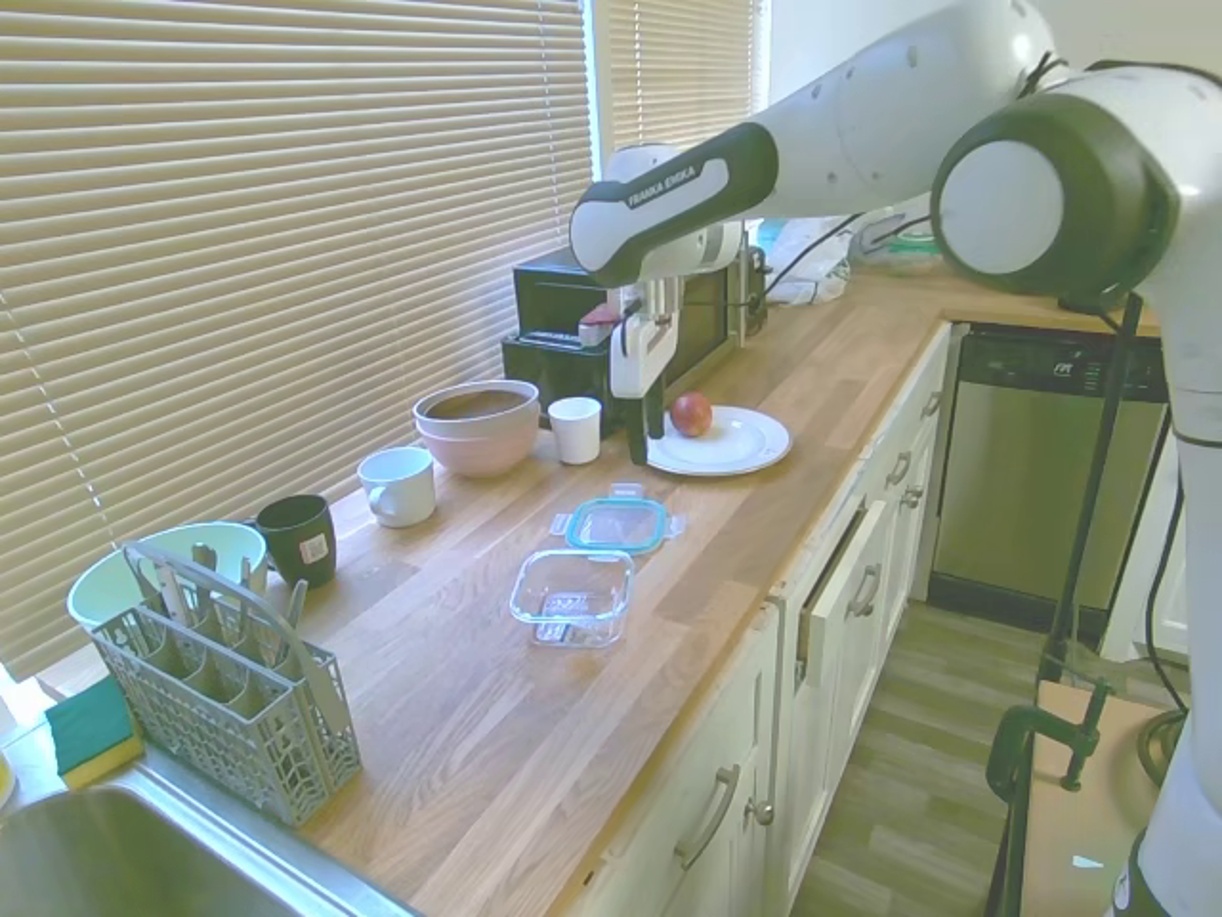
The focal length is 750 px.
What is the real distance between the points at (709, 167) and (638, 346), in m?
0.24
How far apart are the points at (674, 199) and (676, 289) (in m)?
0.23
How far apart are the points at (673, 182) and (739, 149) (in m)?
0.07
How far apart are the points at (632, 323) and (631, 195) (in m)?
0.18
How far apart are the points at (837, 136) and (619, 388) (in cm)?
35.8
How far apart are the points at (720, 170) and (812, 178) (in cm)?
7.0
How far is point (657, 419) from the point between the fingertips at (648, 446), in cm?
4.6
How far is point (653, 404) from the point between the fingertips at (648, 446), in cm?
5.8
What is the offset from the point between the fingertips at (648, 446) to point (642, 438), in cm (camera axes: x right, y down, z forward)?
-1.0, -0.8, -6.0
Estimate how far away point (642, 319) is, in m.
0.83
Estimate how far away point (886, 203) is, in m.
0.56
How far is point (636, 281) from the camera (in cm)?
72.5
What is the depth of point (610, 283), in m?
0.72
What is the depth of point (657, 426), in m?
0.97
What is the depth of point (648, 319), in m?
0.83
